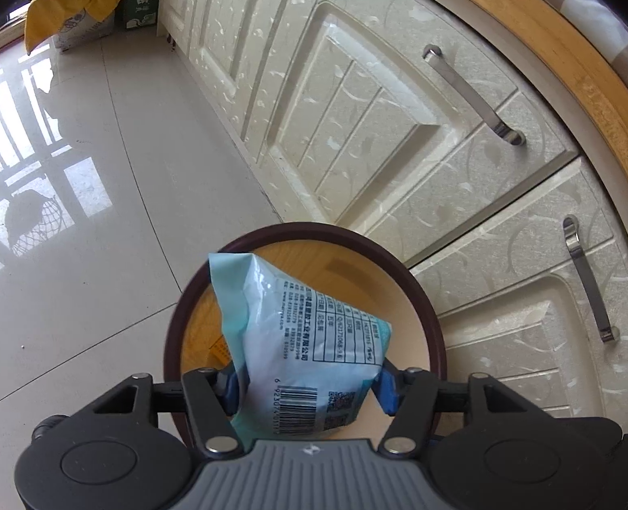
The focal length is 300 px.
1. Order the surface at (112, 479) and the surface at (177, 176) by distance to the camera: which is closest?
The surface at (112, 479).
2. depth of the surface at (490, 308)
I need it in cm.
Roughly 24.6 centimeters.
3. What distance is the surface at (151, 342) from the camera at? I need it in cm.
Roughly 40.4 centimeters.
4. Give me the range from the camera to the surface at (180, 407). I need it in cm.
Roughly 9.0 centimeters.
